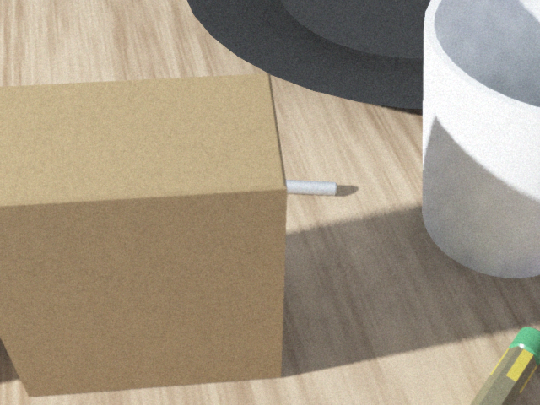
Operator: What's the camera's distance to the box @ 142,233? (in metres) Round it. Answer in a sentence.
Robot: Its depth is about 0.19 metres.
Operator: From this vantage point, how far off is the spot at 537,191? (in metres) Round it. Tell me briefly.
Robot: Depth: 0.23 metres.
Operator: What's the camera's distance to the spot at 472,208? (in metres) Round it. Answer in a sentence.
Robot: Its depth is about 0.25 metres.
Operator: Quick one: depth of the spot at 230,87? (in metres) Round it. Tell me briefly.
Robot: About 0.20 metres from the camera.
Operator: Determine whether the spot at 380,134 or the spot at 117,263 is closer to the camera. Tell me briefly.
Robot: Looks like the spot at 117,263.
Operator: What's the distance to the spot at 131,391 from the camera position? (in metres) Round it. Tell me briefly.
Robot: Depth: 0.24 metres.
